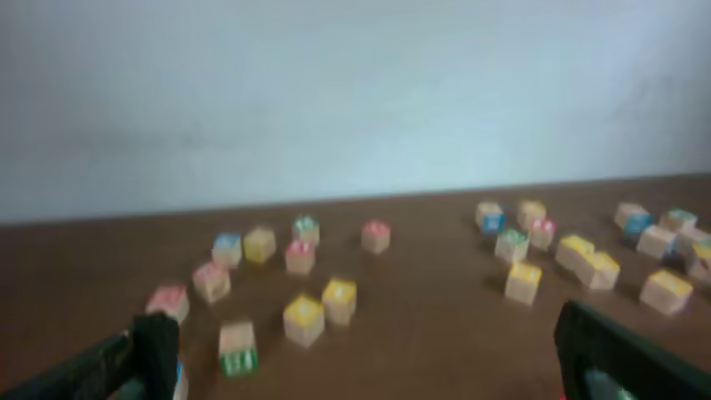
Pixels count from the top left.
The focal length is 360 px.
1. How far am I from the plain wooden block at 260,240, measured at the fingertips?
409 mm
2. How far am I from the cube at 238,346, measured at the fingertips?
269 mm
